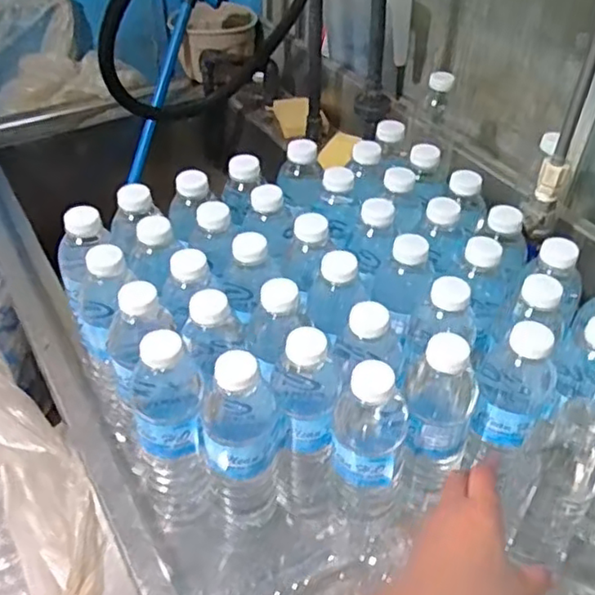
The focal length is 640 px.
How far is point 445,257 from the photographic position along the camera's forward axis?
0.628 m

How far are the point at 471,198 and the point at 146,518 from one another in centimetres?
44.6

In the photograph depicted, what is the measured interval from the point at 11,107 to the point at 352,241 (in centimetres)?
87.8

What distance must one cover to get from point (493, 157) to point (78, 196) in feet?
2.290

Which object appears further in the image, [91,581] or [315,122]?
[315,122]

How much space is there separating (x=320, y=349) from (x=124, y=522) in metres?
0.259

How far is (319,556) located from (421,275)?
0.902ft

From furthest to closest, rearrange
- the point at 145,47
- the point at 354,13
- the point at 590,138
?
the point at 145,47
the point at 354,13
the point at 590,138

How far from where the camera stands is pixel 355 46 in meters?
1.063

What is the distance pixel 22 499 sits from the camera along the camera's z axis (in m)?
0.720

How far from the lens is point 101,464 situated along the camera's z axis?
0.623 meters

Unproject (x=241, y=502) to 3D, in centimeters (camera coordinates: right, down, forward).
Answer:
(-4.9, 17.9, 55.7)

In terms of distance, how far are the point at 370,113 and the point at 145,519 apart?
603 mm

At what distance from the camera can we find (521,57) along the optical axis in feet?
3.025

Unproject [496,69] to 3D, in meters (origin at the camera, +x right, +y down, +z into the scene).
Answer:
(0.302, -0.345, 0.968)

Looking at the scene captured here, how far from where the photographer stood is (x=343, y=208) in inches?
26.12

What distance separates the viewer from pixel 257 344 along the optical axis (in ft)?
1.797

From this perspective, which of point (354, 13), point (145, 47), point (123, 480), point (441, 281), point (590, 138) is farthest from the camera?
point (145, 47)

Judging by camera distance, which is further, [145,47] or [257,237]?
[145,47]

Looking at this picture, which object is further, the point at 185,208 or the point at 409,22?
the point at 409,22

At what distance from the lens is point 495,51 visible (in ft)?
3.140

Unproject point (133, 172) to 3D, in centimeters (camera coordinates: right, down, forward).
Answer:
(-30.3, -23.0, 117.9)

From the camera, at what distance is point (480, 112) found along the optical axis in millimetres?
1018
